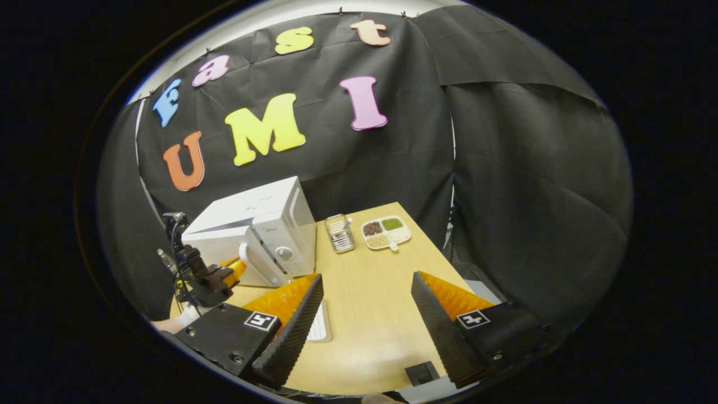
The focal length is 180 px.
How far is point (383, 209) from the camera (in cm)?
78.5
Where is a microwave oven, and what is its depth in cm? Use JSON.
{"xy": [258, 230], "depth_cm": 36.2}
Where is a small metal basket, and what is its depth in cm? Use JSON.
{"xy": [339, 233], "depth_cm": 56.2}
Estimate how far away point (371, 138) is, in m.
0.756
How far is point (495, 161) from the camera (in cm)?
60.3
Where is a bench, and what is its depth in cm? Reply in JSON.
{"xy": [371, 291], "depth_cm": 40.6}
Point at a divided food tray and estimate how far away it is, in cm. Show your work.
Location: (386, 232)
Endpoints: (362, 233), (411, 233)
Apparent size = 411 − 362 = 49 px
True size ≈ 17.1 cm
Depth = focal length × true size / apparent size = 180 × 17.1 / 49 = 62.8 cm
